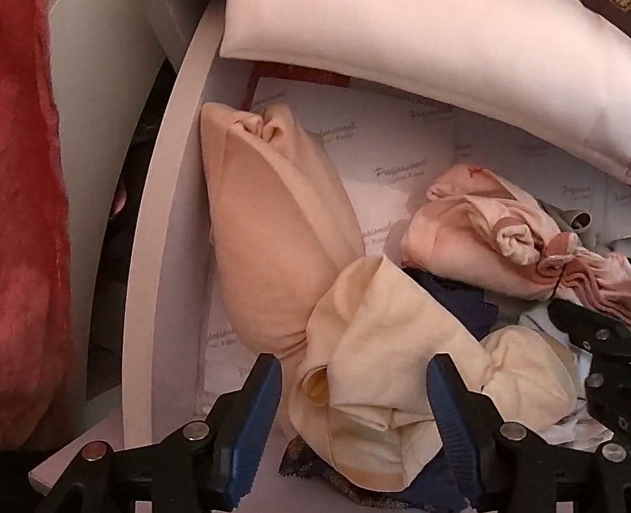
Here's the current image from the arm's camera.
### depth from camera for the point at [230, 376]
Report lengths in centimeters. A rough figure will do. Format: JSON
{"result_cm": 21}

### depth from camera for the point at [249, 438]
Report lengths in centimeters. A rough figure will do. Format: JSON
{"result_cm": 8}

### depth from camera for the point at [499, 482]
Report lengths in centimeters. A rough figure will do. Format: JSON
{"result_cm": 6}

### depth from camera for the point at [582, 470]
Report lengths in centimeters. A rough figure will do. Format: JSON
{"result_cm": 5}

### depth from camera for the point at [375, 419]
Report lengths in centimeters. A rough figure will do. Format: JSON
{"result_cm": 12}

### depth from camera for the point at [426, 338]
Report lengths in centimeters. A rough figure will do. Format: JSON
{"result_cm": 12}

